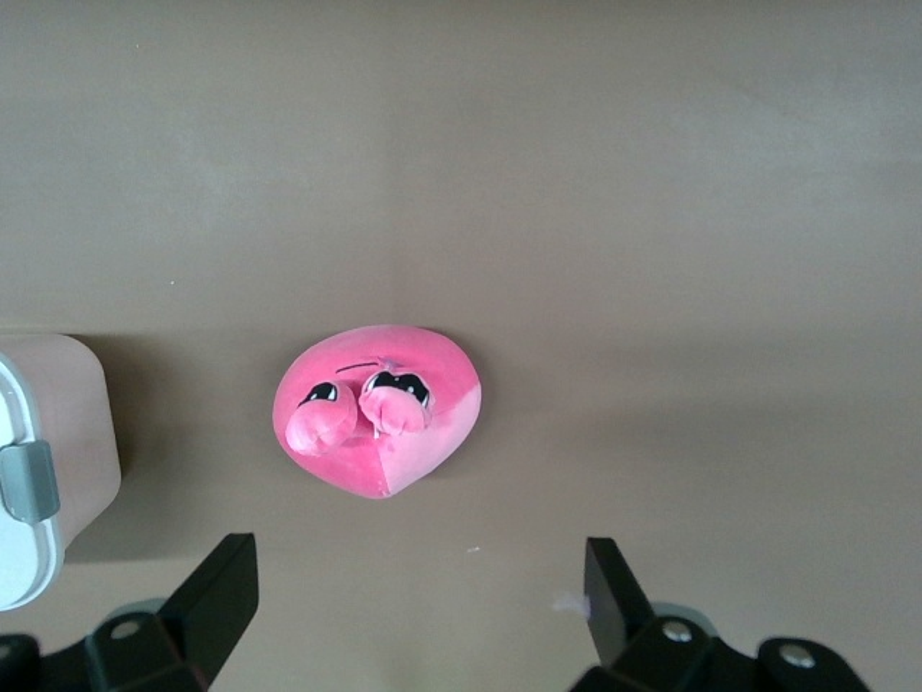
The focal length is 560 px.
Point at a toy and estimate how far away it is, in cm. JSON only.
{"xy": [376, 404], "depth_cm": 40.2}
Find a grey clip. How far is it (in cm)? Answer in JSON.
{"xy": [30, 498], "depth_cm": 42.9}
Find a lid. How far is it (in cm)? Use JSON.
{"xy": [30, 537], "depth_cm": 44.4}
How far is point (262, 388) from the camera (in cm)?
58.2
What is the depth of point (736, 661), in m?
0.106
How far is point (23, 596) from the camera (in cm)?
46.3
